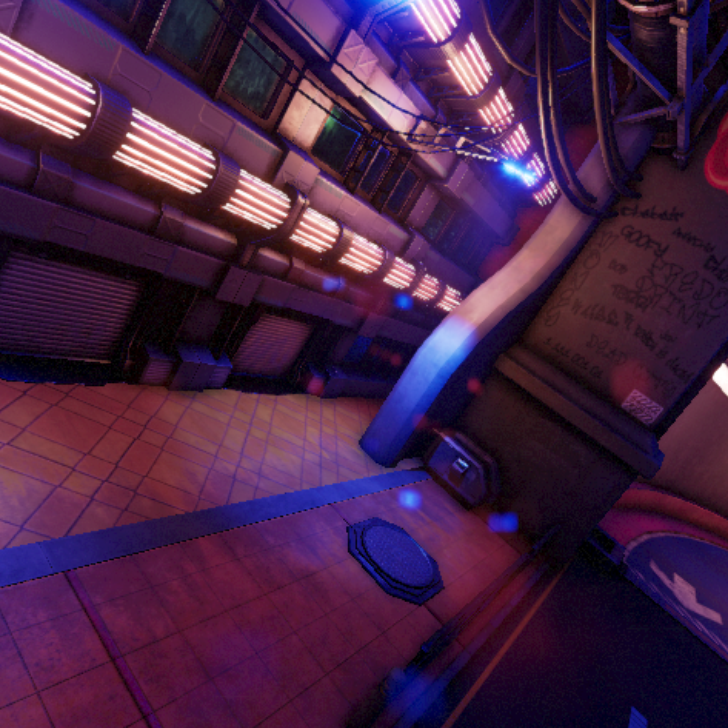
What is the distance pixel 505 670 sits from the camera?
336 inches

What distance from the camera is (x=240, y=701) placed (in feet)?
18.2

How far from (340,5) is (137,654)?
10239mm

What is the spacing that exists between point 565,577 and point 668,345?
708 centimetres

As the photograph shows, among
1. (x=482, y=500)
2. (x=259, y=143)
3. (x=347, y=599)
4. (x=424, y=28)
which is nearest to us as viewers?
(x=347, y=599)

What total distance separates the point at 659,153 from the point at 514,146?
4026 mm

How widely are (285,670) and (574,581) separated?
10.4 metres

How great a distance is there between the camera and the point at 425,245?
1405 centimetres

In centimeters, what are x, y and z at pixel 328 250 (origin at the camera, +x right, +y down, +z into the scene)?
(-73, -247, 1103)

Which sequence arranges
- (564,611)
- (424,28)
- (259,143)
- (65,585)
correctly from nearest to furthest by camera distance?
(65,585), (259,143), (424,28), (564,611)

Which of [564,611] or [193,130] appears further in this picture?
[564,611]

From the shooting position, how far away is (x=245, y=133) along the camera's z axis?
28.9ft

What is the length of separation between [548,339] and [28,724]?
45.3 feet

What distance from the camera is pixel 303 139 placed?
33.3 ft

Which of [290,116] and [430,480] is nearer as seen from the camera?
[290,116]

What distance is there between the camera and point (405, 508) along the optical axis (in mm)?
11561

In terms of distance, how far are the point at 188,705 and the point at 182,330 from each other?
7.32 metres

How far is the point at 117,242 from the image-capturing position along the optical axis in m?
8.45

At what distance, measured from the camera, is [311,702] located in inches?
234

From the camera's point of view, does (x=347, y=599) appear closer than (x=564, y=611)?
Yes

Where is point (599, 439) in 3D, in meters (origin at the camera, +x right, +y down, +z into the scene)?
(6.44, 2.07, 12.82)

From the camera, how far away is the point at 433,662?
24.7 ft

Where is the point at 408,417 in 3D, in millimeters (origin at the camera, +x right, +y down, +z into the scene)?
(1188, 1410, 12563)
